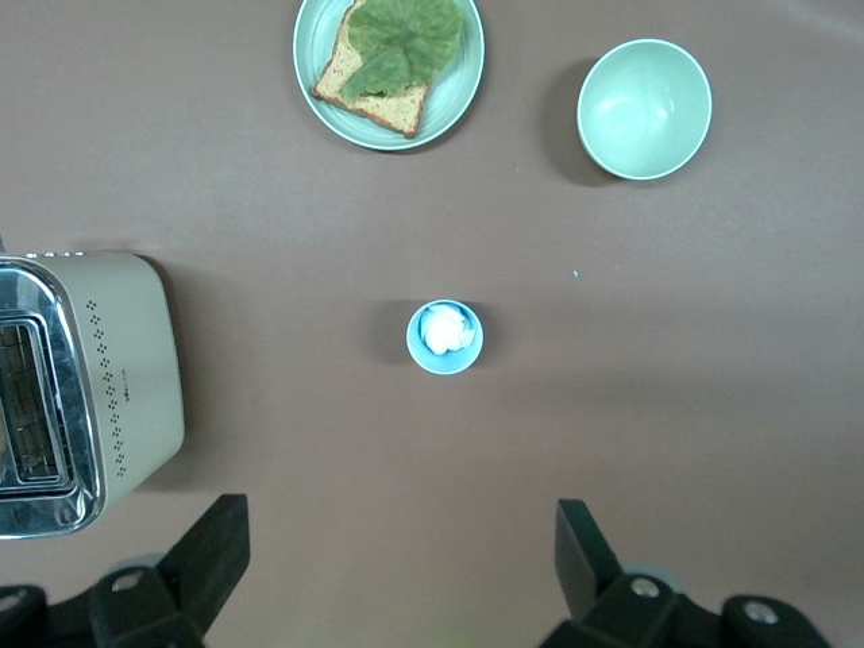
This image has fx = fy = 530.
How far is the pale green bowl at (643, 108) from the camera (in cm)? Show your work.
Real size ≈ 13.6 cm
Edge pixels: (643, 39), (643, 178)
Size in pixels = 178 - 39 = 139 px
Depth = focal length * real size / size in pixels = 530 * 13.6 / 139 = 51.9 cm
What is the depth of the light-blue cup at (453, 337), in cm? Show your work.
Real size ≈ 8.3 cm
Edge pixels: (407, 337), (482, 337)
Size in pixels = 482 - 407 = 75 px
Depth = focal length * real size / size in pixels = 530 * 8.3 / 75 = 58.7 cm
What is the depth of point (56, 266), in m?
0.455
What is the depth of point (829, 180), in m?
0.584
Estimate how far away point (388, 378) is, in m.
0.627
